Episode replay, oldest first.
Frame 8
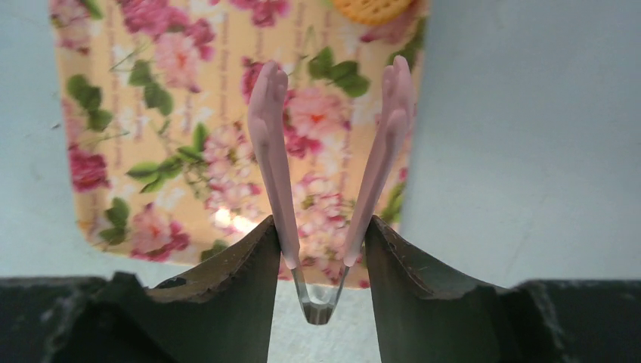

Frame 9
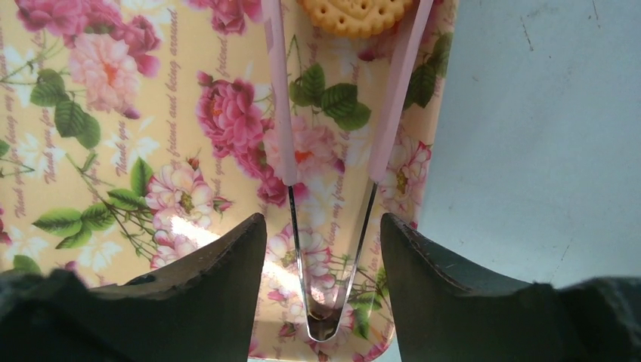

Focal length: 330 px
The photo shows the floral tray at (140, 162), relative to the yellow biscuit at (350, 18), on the left.
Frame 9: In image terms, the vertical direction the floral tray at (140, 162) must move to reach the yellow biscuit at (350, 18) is up.
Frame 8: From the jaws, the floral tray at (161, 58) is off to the left as seen in the photo.
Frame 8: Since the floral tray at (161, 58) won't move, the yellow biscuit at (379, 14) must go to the left in the image to meet it.
